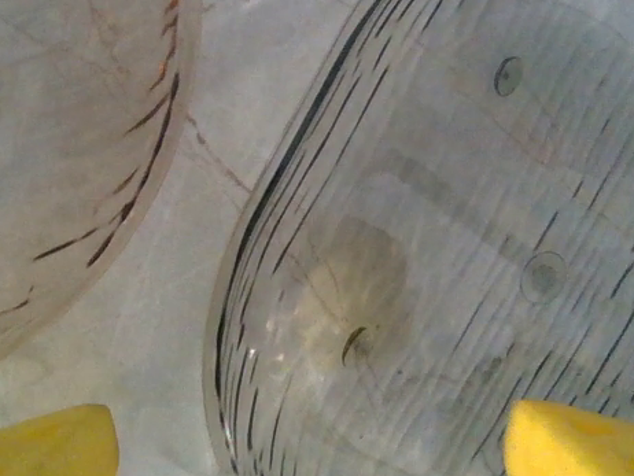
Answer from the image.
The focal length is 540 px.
> How far is pixel column 561, row 434 from me, looking through this camera? Tell me briefly.
About 3.0 inches from the camera.
> Please report the distance between the lens and the plate seen at column 491, row 239. Answer in a sentence.
The camera is 4.6 inches from the plate seen at column 491, row 239.
> Which is further into the scene, pixel column 55, row 195 or pixel column 454, row 390? Tell me briefly.
Probably pixel column 454, row 390.
> Tell me the distance between the camera and pixel column 408, row 371. Tell me briefly.
Looks like 4.7 inches.
> I want the one farther from the camera, pixel column 546, row 143 or pixel column 61, row 213. Tell me briefly.
The more distant is pixel column 546, row 143.
> From the camera, how far is pixel column 527, row 181? Tell me briefly.
4.6 inches from the camera.
> What is the direct line distance between the plate seen at column 491, row 239 and pixel column 561, row 434? Tell me briefly.
Looks like 1.9 inches.
